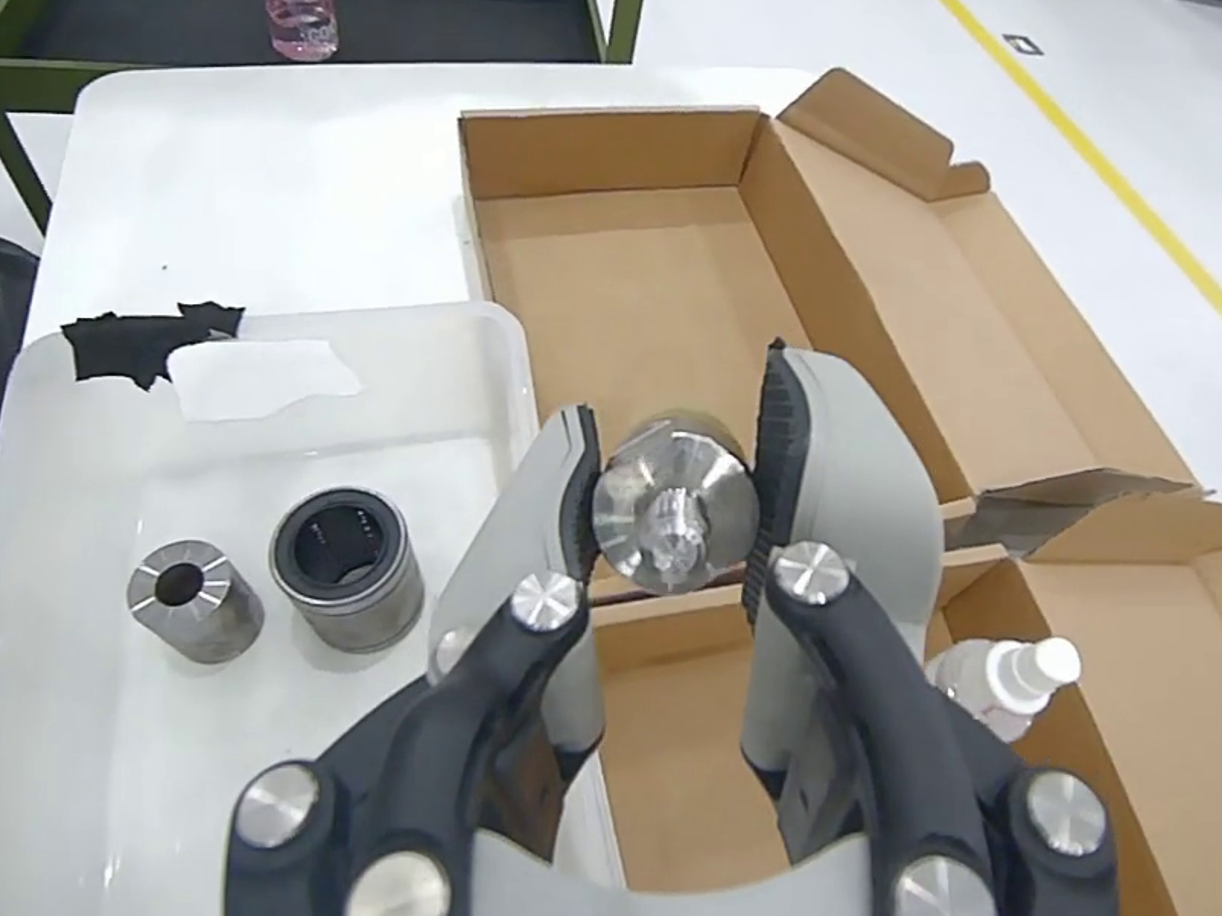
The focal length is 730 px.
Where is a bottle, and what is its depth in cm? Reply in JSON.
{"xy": [996, 680], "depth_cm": 26.0}
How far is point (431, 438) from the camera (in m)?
0.40
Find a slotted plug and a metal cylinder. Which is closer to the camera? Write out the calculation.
Slotted plug: at (195, 598), depth: about 28.4 cm
Metal cylinder: at (671, 528), depth: about 10.5 cm
Depths: 10.5 < 28.4
Closer to the camera: metal cylinder
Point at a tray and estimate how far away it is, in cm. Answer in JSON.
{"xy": [63, 852], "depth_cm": 26.3}
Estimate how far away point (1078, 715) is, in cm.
31.8
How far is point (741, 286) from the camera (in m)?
0.51
